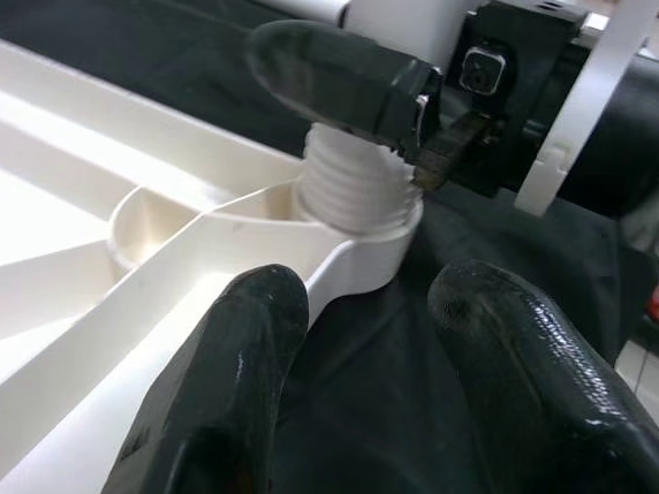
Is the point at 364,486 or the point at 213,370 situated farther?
the point at 364,486

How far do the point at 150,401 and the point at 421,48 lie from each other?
0.121 metres

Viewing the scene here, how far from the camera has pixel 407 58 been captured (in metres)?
0.123

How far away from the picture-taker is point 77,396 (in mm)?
148

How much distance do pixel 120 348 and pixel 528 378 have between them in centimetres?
13.8

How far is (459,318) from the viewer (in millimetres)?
87

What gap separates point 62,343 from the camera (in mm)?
139

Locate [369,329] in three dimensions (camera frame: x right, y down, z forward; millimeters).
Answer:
(17, 36, 204)

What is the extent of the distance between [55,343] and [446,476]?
0.441ft

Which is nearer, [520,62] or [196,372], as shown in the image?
[196,372]

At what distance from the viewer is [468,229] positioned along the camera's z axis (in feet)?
0.877

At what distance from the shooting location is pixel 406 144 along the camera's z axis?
5.08 inches

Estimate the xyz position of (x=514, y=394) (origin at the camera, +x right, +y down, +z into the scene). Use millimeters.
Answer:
(26, 21, 66)

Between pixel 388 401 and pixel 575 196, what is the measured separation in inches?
3.92

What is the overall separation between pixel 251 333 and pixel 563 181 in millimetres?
113

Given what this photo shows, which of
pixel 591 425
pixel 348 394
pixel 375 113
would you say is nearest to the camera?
pixel 591 425

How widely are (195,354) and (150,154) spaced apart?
20.4cm

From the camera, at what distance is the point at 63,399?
0.472 ft

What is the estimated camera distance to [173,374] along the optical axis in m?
0.064

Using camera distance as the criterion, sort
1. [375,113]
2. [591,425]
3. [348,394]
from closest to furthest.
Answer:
[591,425]
[375,113]
[348,394]

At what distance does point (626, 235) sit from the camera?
0.141 metres

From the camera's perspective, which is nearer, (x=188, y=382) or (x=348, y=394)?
(x=188, y=382)

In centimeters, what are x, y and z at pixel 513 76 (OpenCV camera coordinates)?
(5.2, -4.8, 13.3)
